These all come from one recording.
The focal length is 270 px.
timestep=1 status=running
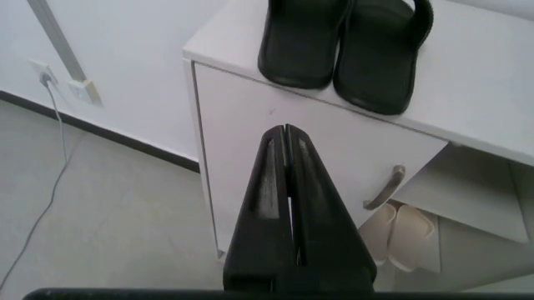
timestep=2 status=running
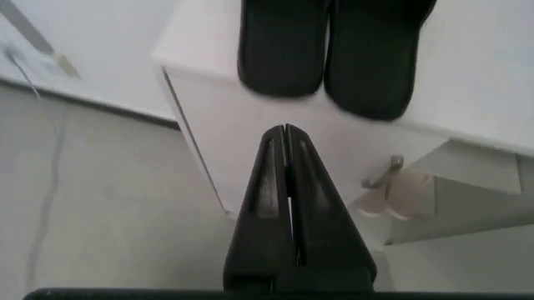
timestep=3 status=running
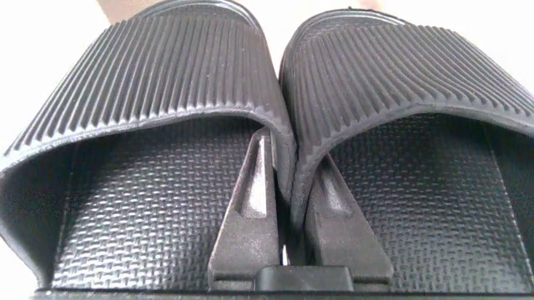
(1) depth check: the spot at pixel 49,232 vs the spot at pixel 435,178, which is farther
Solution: The spot at pixel 435,178.
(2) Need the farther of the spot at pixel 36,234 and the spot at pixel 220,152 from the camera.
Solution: The spot at pixel 220,152.
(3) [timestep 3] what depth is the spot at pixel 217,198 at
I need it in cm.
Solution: Approx. 10.8cm.
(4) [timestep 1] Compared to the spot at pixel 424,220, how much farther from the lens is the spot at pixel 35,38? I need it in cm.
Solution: Approx. 17.0cm.
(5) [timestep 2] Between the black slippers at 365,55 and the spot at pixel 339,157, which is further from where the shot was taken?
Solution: The spot at pixel 339,157.
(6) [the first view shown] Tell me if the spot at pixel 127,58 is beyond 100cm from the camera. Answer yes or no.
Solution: No.
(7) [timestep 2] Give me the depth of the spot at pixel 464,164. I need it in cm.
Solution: Approx. 50.8cm.
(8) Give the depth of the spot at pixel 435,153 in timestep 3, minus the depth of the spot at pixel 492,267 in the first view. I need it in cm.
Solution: -40.2cm.
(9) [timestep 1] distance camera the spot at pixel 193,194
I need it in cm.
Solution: Approx. 111.4cm.
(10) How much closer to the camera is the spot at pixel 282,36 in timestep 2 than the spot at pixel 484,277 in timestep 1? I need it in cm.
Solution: 27.0cm.
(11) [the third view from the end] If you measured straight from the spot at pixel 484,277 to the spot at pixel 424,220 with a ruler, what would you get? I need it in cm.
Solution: Approx. 18.2cm.
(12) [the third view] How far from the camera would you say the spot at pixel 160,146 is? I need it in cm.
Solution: Approx. 11.8cm.
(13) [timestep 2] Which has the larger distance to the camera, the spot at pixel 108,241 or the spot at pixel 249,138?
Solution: The spot at pixel 108,241.
